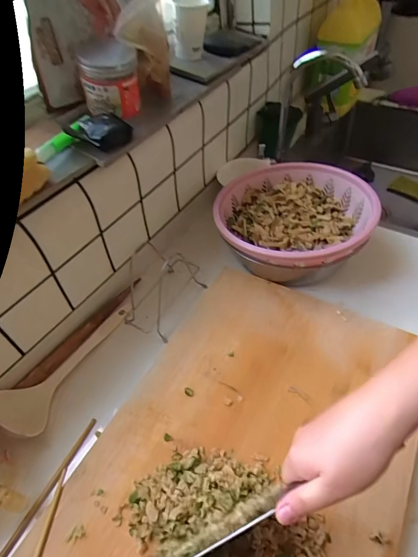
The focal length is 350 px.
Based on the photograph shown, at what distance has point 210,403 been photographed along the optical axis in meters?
0.49

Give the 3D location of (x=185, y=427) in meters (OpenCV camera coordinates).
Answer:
(-0.032, 0.203, 0.472)

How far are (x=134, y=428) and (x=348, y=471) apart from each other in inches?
11.83

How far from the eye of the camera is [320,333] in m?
0.56

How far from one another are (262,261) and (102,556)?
0.44 m

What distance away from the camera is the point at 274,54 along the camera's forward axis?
2.840 feet

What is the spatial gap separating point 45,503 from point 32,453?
0.220 ft

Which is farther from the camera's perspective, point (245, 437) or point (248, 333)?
point (248, 333)

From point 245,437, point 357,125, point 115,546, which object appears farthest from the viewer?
point 357,125

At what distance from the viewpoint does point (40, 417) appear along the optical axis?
50.0 cm

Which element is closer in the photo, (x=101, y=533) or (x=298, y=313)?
(x=101, y=533)

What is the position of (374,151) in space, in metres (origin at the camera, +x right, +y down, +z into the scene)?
(0.533, -0.409, 1.115)

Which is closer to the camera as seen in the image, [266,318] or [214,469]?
[214,469]

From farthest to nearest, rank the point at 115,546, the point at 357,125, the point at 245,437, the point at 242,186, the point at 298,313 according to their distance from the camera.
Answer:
the point at 357,125 → the point at 242,186 → the point at 298,313 → the point at 245,437 → the point at 115,546

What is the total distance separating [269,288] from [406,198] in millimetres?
741

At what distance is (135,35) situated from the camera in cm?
51.6

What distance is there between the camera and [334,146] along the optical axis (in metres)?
1.13

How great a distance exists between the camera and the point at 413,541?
388mm

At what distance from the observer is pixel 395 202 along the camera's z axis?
1.10 m

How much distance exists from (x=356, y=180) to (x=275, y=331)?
332mm

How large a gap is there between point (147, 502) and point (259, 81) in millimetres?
834

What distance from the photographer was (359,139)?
1102 millimetres

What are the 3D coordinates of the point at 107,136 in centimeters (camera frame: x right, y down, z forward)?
(-14.1, -19.8, 48.4)
